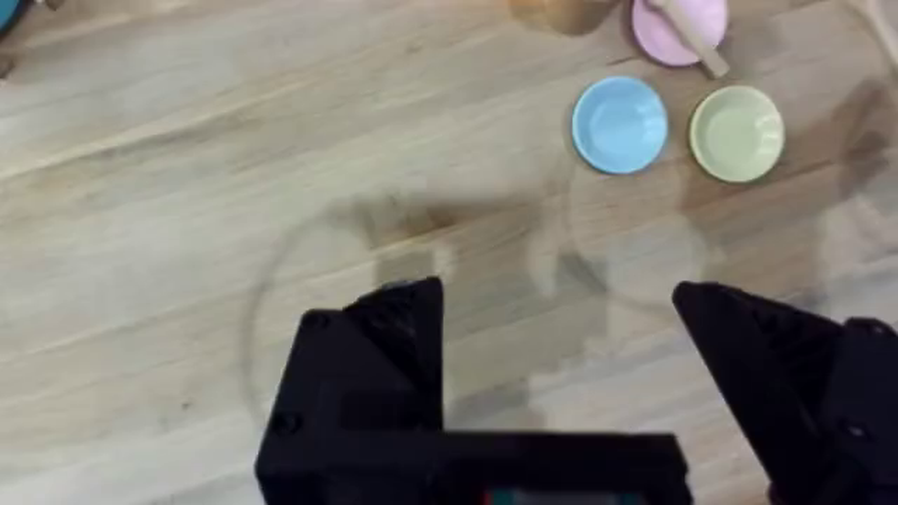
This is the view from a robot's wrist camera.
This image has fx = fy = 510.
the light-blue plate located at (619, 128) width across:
0.078 m.
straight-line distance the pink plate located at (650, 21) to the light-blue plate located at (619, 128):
0.090 m.
